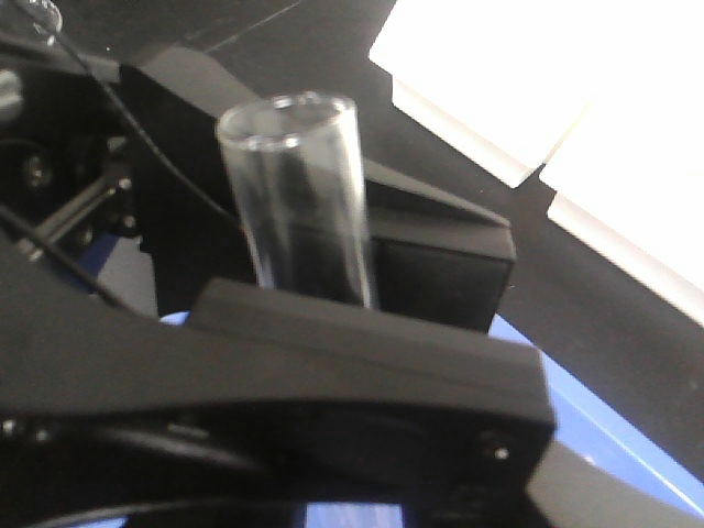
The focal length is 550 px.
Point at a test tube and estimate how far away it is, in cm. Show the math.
Pixel: (289, 147)
Endpoints: (238, 210), (364, 196)
Size in pixels = sqrt((364 - 238)^2 + (210 - 196)^2) = 127 px
True size: about 2.2 cm
Distance = focal length * true size / size in pixels = 550 * 2.2 / 127 = 9.5 cm
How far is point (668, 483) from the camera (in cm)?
28.7
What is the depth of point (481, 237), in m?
0.109
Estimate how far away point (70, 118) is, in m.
0.118
